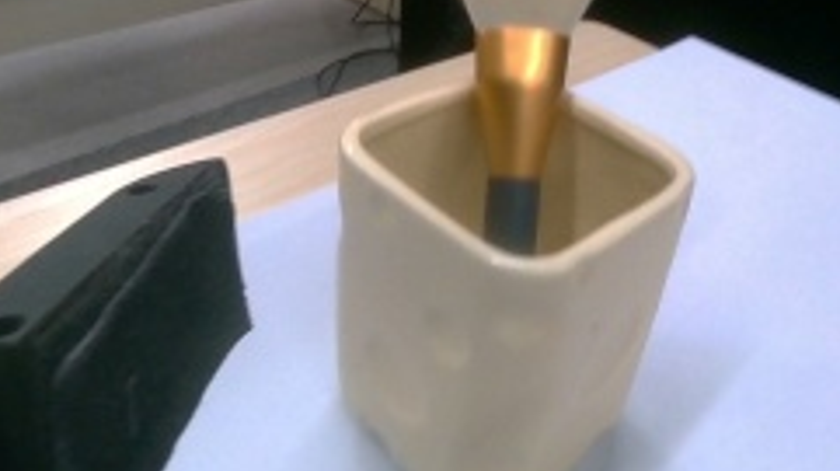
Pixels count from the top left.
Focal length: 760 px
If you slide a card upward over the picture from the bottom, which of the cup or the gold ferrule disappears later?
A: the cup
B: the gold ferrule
B: the gold ferrule
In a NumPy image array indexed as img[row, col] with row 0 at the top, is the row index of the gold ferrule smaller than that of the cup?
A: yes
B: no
A: yes
